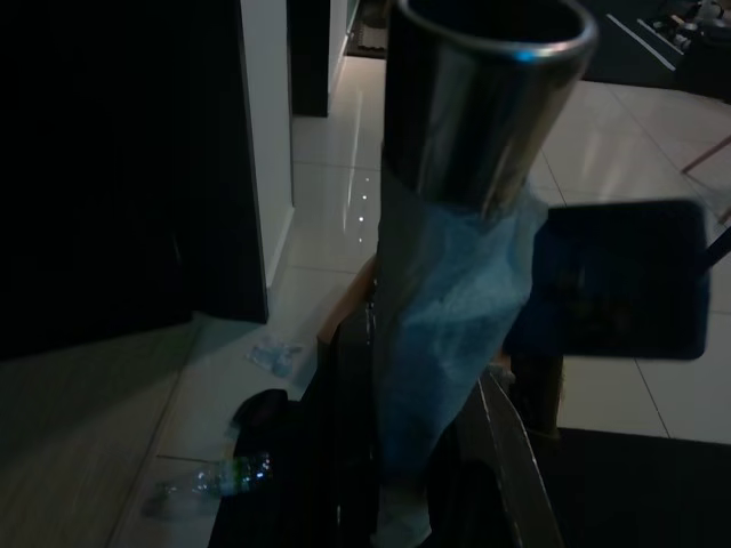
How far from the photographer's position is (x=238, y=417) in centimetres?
87.8

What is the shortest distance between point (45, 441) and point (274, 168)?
0.680m

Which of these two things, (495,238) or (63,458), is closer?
(495,238)

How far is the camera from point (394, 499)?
0.076m

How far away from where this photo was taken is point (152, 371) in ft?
3.064

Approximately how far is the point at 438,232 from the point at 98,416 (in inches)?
39.03

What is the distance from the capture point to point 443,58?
0.181ft

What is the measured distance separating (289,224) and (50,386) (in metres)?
0.651

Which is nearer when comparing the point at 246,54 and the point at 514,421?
the point at 514,421

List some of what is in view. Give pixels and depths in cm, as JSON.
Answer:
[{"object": "plastic bottle", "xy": [218, 473], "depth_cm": 80.9}]

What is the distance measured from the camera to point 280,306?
107.6 centimetres

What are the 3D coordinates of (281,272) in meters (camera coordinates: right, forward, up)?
(-0.218, 1.150, 0.011)

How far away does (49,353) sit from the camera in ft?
3.053

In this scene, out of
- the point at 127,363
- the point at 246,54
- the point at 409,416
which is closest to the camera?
the point at 409,416

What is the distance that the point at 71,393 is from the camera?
2.904ft

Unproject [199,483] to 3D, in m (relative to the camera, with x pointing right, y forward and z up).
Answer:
(-0.299, 0.800, -0.367)

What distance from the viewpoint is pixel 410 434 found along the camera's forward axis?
66mm

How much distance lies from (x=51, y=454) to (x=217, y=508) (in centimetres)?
32.7
